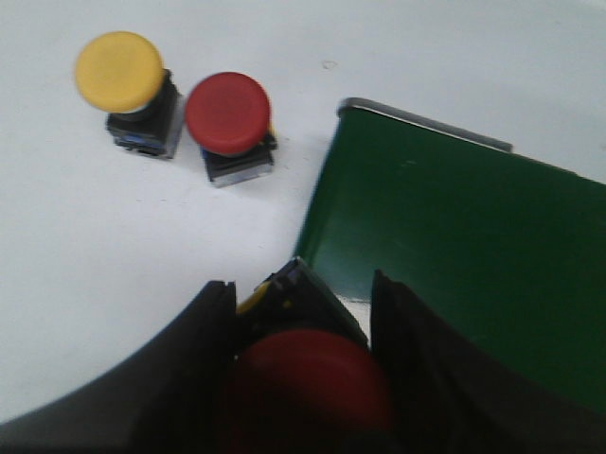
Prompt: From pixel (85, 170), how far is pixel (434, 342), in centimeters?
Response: 24.1 cm

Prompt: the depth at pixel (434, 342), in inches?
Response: 3.6 in

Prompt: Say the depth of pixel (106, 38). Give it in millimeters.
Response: 209 mm

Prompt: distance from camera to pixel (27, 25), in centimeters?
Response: 28.7 cm

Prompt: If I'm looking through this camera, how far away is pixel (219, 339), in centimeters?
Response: 10.6 cm

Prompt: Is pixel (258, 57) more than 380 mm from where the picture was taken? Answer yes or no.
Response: no

